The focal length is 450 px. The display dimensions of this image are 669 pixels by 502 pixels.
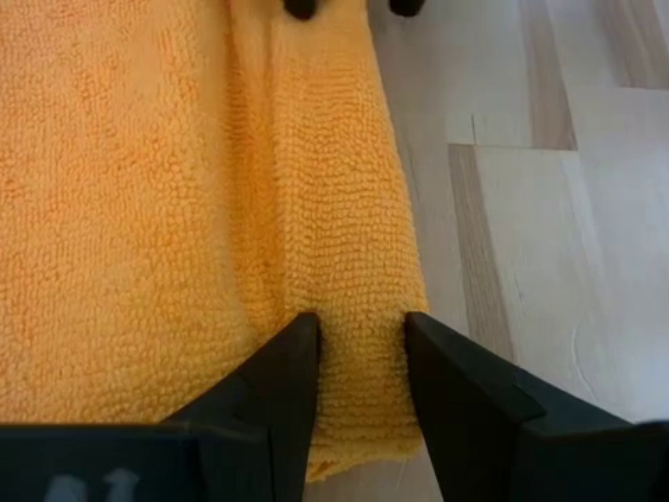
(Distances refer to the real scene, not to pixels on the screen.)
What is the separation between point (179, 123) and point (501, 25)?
0.11 metres

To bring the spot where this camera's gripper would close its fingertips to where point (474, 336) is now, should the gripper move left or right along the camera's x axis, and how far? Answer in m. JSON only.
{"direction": "right", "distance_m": 0.033}

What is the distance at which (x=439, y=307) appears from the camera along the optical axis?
0.414 feet

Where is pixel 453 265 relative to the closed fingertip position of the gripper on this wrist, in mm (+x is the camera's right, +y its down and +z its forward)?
(28, -16, 20)

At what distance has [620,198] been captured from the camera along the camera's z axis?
5.66 inches

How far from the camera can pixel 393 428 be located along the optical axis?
0.336ft

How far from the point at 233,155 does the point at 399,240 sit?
0.05m

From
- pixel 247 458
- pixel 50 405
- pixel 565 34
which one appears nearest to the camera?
pixel 247 458

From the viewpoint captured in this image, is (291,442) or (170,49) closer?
(291,442)

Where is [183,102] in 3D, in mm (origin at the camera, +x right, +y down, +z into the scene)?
(-41, -40, 121)

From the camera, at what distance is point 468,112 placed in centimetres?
14.5

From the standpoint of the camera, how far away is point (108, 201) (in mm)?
113

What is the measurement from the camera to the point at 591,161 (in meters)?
0.15

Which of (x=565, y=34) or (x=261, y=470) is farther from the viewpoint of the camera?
(x=565, y=34)

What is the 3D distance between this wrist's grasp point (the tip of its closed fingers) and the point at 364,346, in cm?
0.5

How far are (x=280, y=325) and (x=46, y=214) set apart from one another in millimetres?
66

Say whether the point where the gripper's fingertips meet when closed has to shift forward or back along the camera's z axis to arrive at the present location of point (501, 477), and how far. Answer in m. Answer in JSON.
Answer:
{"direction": "back", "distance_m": 0.047}

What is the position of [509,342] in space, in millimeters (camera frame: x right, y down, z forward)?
(48, 25, 126)

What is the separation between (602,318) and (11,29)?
7.40 inches

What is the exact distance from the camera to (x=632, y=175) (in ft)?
0.48

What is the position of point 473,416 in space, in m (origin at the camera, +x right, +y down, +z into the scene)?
(0.021, 0.025, 0.070)

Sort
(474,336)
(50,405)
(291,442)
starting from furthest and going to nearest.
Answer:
1. (474,336)
2. (50,405)
3. (291,442)

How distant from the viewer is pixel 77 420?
0.319 ft

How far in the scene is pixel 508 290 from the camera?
5.11 inches

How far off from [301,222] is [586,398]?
0.297 ft
